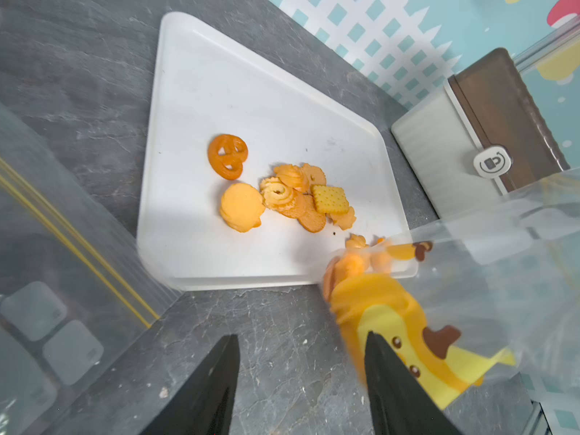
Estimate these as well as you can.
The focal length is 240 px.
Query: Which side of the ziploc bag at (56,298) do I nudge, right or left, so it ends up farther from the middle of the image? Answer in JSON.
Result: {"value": "right"}
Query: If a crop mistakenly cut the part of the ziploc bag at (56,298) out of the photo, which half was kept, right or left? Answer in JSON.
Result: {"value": "right"}
